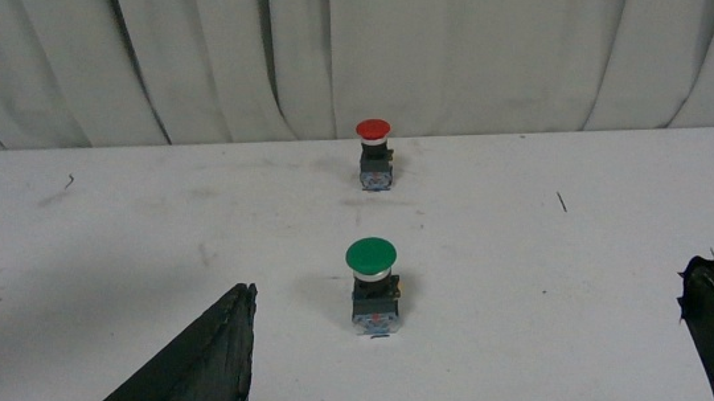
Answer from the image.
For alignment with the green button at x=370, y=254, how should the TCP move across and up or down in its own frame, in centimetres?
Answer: left by 3.5 centimetres and down by 18.4 centimetres
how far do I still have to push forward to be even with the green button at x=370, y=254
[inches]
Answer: 9.2 inches
